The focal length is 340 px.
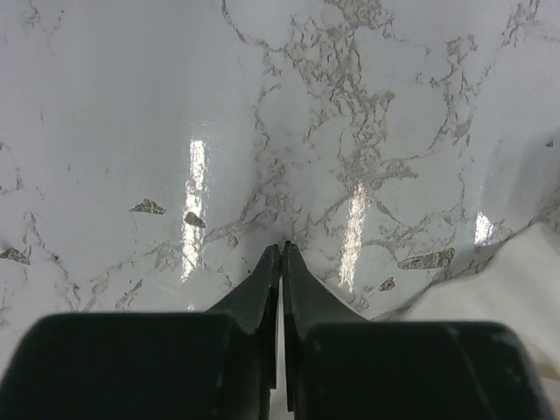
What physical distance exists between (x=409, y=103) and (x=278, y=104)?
5.3cm

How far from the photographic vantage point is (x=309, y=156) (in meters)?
0.142

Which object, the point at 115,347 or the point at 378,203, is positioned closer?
the point at 115,347

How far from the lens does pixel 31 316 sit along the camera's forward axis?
15.5 cm

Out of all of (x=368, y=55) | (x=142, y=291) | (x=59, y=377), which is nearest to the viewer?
(x=59, y=377)

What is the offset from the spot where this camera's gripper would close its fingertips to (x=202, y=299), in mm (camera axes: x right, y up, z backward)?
(-36, -22, -7)

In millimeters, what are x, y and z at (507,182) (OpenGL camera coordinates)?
(98, 13, -148)

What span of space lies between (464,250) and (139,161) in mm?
147

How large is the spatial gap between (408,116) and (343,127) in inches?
1.07

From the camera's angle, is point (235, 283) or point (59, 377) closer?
point (59, 377)

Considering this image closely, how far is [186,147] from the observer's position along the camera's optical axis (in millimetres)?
139

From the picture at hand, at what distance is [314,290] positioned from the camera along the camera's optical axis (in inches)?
3.74

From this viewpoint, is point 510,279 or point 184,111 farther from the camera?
point 510,279

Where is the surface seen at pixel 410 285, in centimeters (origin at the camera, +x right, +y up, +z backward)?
(5.8, -3.4, -15.8)

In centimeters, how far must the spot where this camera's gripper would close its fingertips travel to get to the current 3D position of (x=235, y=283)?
2.5

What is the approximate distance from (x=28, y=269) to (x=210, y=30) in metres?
0.128

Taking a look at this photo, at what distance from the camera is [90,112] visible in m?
0.135

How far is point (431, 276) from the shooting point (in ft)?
0.517

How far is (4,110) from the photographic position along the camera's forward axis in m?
0.133

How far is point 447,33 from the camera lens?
133mm

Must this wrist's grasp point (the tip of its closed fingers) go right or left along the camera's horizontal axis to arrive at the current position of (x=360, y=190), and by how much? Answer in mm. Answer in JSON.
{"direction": "right", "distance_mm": 34}

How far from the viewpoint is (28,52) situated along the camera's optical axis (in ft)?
0.422

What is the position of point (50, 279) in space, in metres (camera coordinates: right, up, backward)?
(-0.104, -0.030, -0.151)

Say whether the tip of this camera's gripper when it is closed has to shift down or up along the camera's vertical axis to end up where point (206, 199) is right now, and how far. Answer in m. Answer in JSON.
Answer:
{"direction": "up", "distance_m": 0.024}

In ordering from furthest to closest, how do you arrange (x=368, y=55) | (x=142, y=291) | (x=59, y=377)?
(x=142, y=291) > (x=368, y=55) > (x=59, y=377)

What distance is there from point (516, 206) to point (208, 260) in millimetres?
139

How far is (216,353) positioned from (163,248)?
4.95 inches
